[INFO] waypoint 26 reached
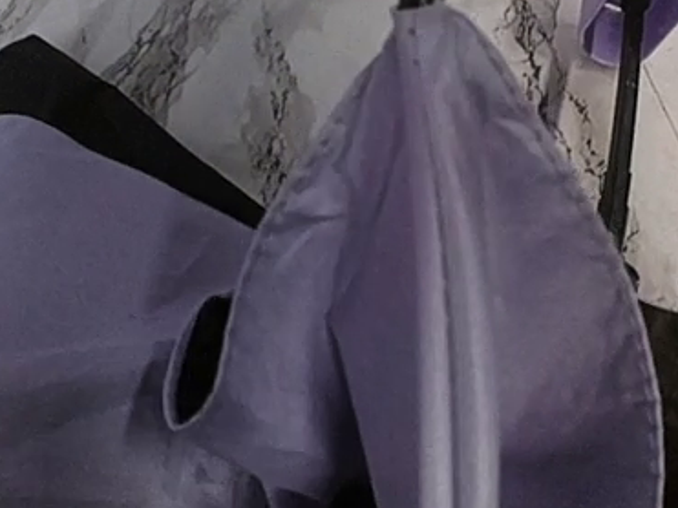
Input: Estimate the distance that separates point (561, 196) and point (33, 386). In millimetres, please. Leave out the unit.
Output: 150
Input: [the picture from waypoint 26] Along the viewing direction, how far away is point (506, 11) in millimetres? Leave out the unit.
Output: 216
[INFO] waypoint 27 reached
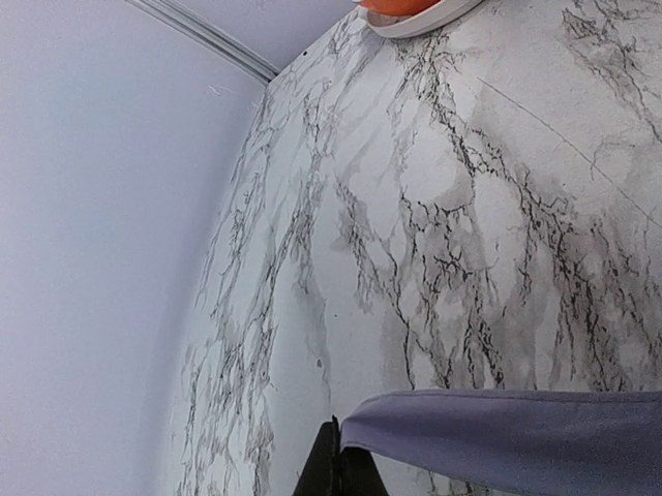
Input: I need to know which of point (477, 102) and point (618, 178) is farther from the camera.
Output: point (477, 102)
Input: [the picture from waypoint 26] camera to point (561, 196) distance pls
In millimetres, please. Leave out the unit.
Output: 67
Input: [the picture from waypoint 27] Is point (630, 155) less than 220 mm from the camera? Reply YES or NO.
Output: YES
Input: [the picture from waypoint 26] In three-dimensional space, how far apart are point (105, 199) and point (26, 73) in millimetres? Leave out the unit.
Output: 110
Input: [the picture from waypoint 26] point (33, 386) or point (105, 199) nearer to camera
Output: point (33, 386)
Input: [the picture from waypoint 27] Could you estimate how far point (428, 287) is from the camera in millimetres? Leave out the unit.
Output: 182
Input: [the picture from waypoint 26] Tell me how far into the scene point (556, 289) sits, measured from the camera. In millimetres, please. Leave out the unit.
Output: 71
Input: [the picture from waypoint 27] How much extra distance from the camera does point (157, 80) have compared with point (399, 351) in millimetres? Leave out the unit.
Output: 331
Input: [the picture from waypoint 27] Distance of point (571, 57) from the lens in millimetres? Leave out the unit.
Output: 153
